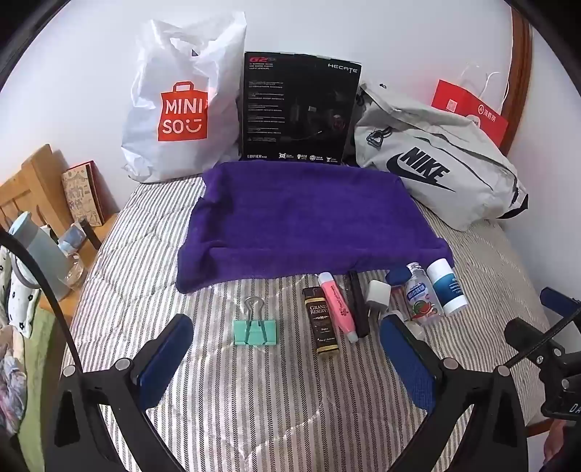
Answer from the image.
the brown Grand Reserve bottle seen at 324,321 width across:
2.3 centimetres
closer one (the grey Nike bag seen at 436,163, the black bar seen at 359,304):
The black bar
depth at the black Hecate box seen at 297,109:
35.1 centimetres
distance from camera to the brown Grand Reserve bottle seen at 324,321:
22.0 centimetres
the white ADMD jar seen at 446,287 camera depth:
23.4 centimetres
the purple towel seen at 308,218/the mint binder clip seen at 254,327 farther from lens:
The purple towel
